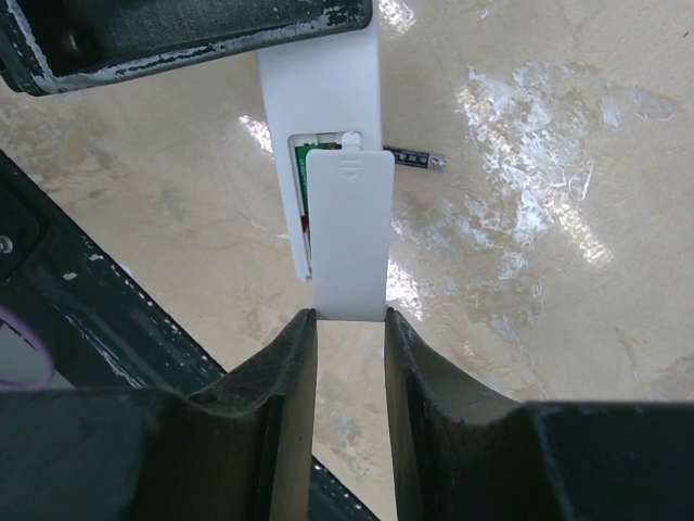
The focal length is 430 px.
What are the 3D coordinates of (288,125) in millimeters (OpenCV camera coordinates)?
(-20, -43, 130)

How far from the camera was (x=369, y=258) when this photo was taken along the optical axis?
0.424ft

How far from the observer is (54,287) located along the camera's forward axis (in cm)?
32.6

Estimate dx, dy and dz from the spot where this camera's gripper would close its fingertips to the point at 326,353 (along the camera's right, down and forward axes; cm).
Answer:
(-2.0, 4.5, 16.4)

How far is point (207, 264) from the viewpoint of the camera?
307 millimetres

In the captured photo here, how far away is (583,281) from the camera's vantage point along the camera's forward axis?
270mm

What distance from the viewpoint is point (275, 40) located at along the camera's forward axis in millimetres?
107

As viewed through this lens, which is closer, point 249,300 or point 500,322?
point 500,322

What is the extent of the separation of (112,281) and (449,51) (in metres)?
0.284

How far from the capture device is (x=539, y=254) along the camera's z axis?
0.270 m

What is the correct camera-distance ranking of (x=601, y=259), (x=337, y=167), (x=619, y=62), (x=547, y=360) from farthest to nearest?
(x=547, y=360), (x=601, y=259), (x=619, y=62), (x=337, y=167)

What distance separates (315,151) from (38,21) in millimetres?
68

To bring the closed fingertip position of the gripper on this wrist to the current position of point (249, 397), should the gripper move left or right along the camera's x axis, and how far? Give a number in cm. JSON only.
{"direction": "left", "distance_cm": 1.7}

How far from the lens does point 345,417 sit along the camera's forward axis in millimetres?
326

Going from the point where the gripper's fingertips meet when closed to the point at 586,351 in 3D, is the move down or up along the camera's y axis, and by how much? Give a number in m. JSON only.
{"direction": "down", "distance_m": 0.038}

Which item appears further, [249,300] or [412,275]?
[249,300]

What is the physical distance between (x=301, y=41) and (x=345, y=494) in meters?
0.338

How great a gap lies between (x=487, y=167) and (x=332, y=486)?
0.273 metres

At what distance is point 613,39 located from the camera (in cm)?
23.1

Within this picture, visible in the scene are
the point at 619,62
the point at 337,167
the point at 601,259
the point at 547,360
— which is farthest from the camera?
the point at 547,360

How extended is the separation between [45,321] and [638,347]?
436 mm

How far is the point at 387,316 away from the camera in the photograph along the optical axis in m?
0.136

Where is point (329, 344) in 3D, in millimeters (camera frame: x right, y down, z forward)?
(-19, 56, 311)

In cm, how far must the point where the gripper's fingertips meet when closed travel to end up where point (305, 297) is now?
15.7

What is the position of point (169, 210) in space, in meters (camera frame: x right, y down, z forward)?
(-0.131, -0.040, 0.299)

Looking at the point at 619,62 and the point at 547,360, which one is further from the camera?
the point at 547,360

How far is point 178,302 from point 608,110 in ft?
1.020
